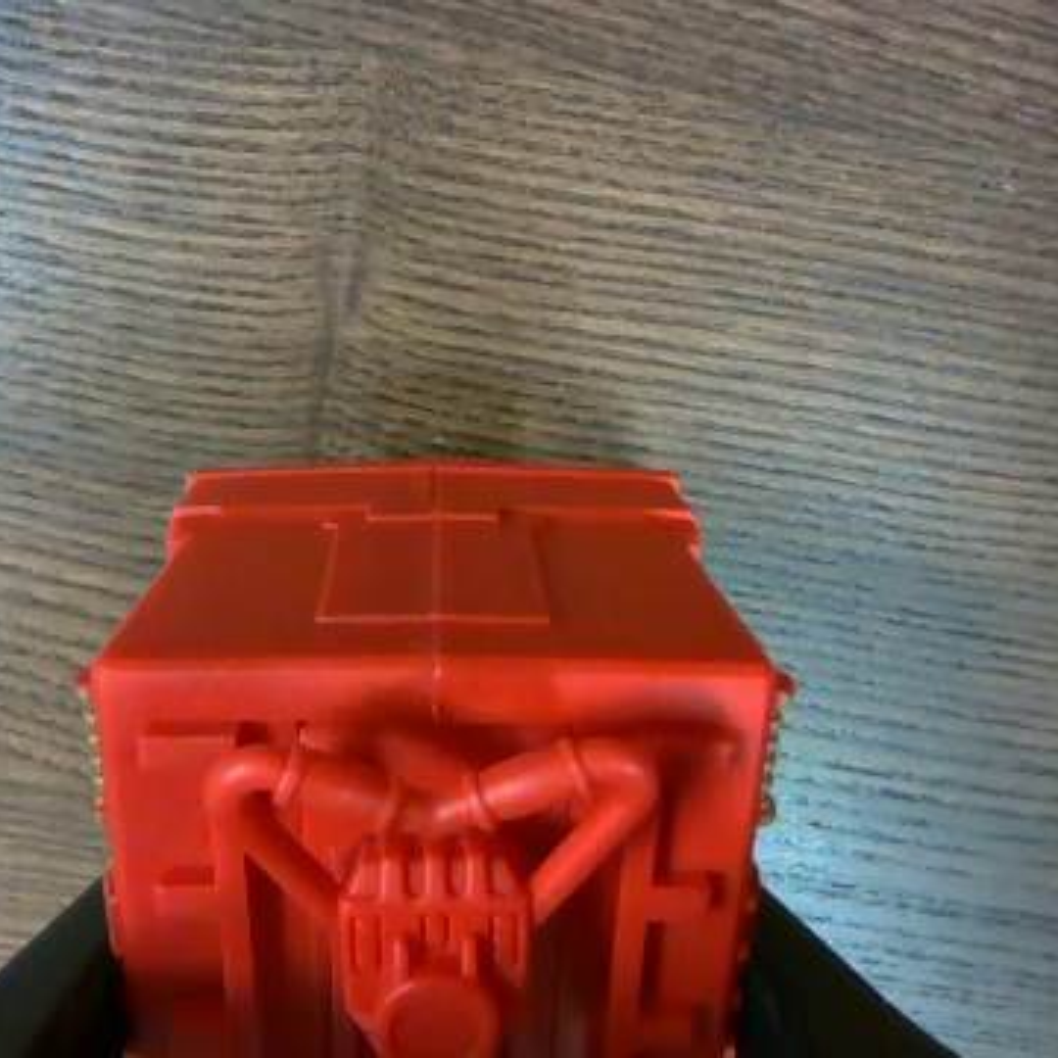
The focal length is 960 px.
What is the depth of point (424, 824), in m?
0.06
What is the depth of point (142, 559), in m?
0.13
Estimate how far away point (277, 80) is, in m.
0.11
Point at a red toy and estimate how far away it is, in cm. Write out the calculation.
Position in the image: (433, 680)
Edges: (101, 759), (765, 759)
Size in the image = 765 − 101 = 664 px
Real size ≈ 4.5 cm
Depth = focal length × real size ÷ size in the image = 960 × 4.5 ÷ 664 = 6.5 cm
